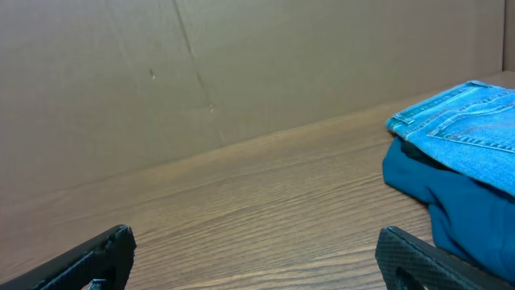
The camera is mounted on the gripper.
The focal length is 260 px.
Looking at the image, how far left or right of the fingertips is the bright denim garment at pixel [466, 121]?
297 millimetres to the right
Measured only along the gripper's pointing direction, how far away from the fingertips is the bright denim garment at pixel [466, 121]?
approx. 277 millimetres
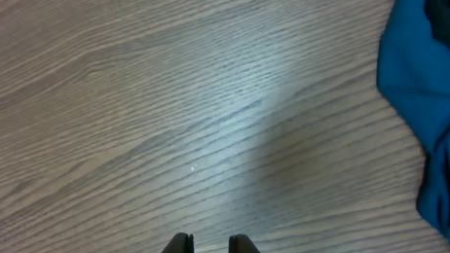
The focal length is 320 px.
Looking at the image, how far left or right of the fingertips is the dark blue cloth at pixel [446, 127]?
189 millimetres to the right
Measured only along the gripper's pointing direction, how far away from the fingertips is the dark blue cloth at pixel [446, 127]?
approx. 161 millimetres
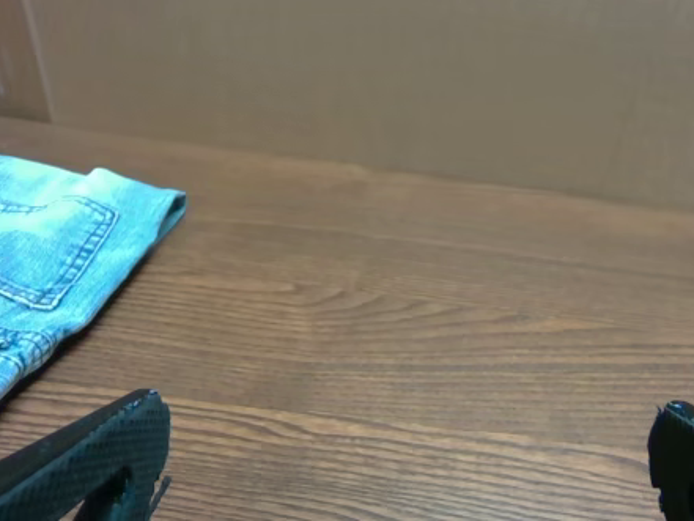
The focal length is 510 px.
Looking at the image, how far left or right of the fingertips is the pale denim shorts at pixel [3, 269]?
258 millimetres to the left
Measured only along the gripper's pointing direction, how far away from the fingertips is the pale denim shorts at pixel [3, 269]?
approx. 206 millimetres
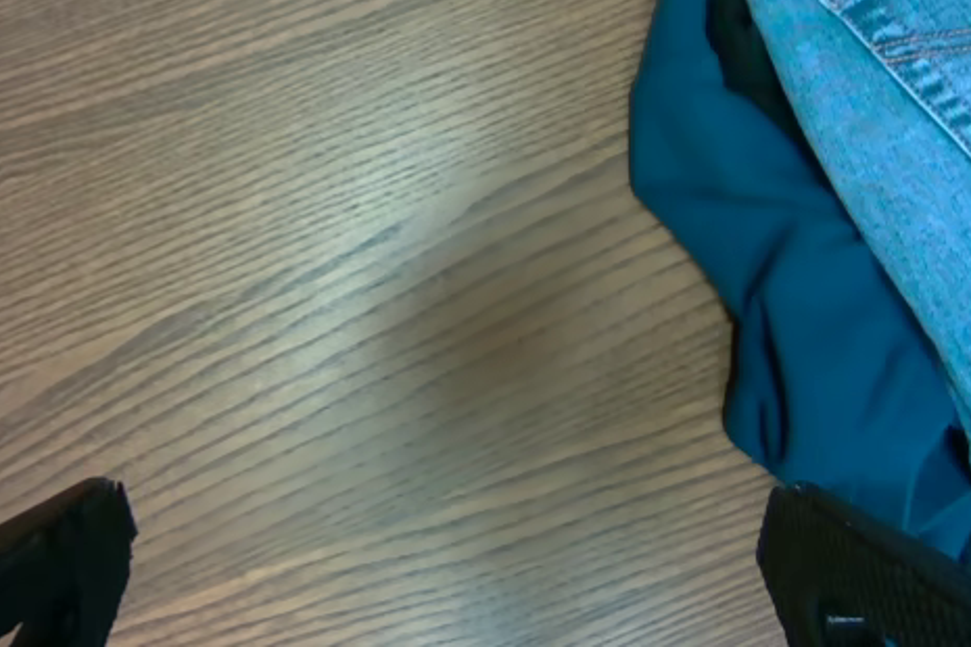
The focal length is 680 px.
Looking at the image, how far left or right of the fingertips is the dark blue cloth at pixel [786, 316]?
135 millimetres to the right
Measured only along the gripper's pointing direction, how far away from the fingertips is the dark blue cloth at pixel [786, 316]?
approx. 167 millimetres
